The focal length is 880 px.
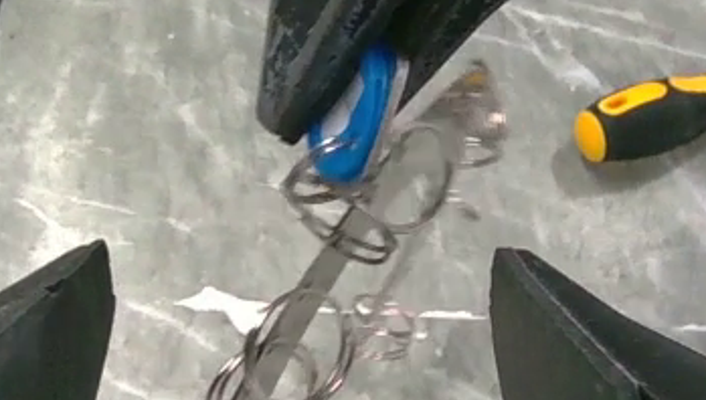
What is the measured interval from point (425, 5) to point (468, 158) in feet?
0.813

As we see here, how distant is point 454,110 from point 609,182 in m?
0.071

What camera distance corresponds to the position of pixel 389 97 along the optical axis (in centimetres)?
12.2

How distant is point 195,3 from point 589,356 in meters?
0.337

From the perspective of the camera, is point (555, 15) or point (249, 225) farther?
point (555, 15)

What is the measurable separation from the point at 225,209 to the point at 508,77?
13.6 cm

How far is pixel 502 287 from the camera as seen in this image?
13.8 centimetres

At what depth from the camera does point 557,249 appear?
34.8cm

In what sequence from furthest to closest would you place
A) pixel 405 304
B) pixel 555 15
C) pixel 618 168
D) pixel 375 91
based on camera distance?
pixel 555 15
pixel 618 168
pixel 405 304
pixel 375 91

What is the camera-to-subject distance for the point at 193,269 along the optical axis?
0.341m

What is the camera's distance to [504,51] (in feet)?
1.276

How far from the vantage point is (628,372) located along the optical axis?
0.089 meters

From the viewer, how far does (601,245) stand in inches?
13.74

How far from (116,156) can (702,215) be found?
240mm

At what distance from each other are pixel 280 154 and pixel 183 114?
4.6cm

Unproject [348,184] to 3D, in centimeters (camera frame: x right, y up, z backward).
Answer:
(-0.1, 0.2, -13.0)

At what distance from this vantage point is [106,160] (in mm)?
361

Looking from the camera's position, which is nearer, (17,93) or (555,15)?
(17,93)

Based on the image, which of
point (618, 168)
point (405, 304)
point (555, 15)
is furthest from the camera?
point (555, 15)

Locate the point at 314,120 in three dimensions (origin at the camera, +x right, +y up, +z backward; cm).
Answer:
(-0.6, 1.3, -13.7)

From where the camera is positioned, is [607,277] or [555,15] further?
[555,15]

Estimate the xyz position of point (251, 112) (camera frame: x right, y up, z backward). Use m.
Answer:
(-0.043, 0.038, -0.373)

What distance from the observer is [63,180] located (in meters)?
0.356
